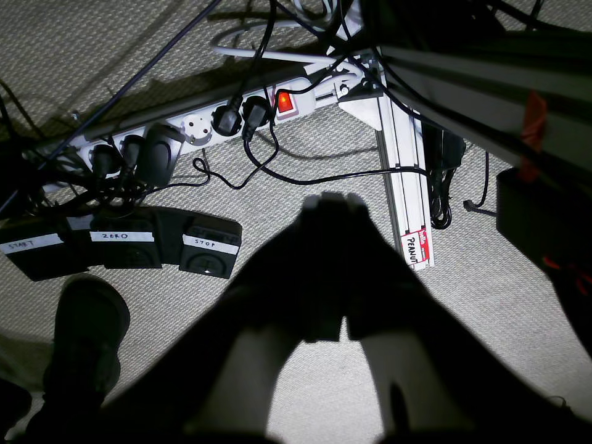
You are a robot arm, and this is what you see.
Between the white power strip at (199, 127) and point (238, 173), how far is it (centimetres)? Return JSON.
=> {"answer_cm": 9.6}
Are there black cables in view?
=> Yes, several black cables are in view.
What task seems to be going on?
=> Unclear; maybe handling cables or equipment
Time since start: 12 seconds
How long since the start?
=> 12 seconds
What is the distance between the camera and point (41, 157) (centimetres)? Return JSON.
=> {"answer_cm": 46.7}
The white power strip at (199, 127) is how far from the camera (centimetres)? Return JSON.
=> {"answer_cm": 46.9}
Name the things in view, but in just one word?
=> Electronics
